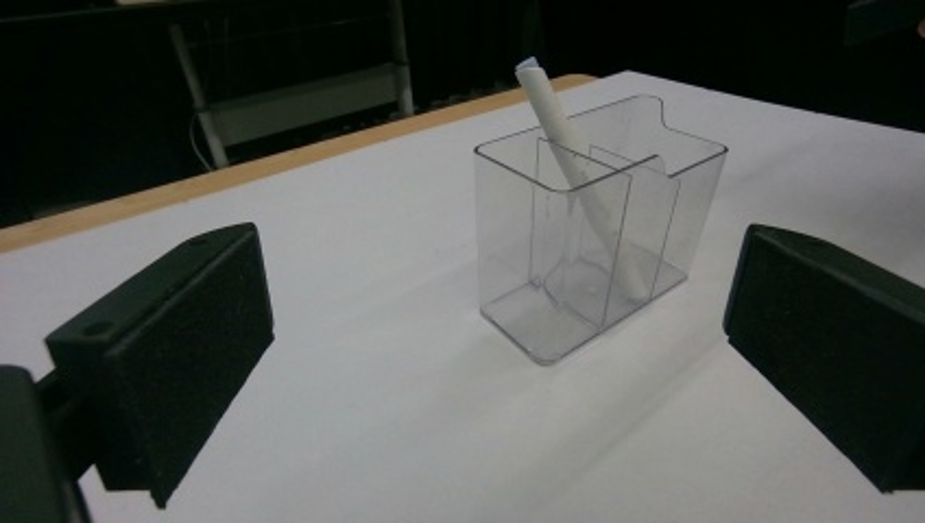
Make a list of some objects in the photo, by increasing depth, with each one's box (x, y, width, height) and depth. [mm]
clear plastic organizer: [476, 96, 250, 268], 205 mm
white marker: [515, 57, 135, 244], 229 mm

